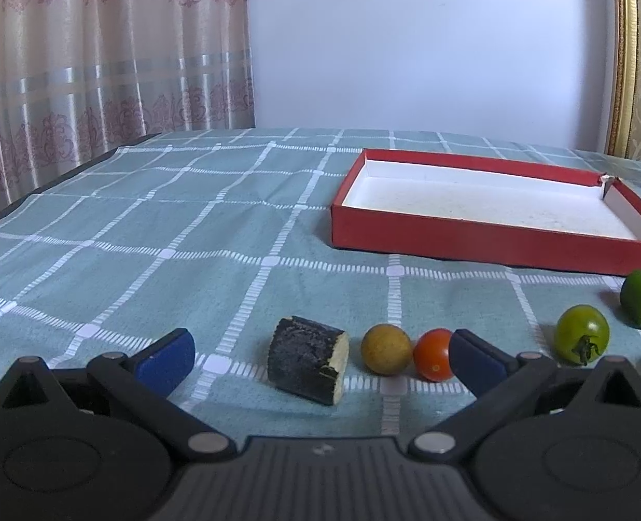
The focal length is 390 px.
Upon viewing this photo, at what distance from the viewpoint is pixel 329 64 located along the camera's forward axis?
3.731 ft

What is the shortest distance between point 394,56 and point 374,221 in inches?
39.05

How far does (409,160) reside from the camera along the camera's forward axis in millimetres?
422

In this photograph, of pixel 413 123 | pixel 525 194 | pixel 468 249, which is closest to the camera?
pixel 468 249

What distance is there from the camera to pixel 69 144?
0.766 m

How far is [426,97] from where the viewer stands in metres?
1.069

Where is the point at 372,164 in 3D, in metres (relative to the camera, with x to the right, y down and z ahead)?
(0.059, -0.109, 0.427)

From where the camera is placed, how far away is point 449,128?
1.087 metres

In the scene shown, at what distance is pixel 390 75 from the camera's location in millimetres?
1082

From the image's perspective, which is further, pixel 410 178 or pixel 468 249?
pixel 410 178

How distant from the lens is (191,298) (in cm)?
23.8

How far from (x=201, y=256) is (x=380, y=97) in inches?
40.23

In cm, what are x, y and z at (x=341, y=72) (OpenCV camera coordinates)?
(6.7, -60.0, 113.7)

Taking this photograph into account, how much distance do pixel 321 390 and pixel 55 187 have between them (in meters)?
0.499

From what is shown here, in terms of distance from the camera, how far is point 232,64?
123.7cm

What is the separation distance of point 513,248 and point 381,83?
100.8 centimetres

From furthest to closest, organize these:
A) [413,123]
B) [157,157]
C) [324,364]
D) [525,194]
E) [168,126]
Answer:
[413,123]
[168,126]
[157,157]
[525,194]
[324,364]

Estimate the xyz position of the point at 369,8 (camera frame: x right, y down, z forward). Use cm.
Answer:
(15.0, -77.0, 99.9)

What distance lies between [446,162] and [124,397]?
413mm

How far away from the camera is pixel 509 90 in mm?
955

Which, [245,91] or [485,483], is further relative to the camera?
[245,91]

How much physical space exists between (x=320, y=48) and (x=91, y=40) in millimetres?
714

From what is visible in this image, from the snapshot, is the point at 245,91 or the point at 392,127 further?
the point at 245,91
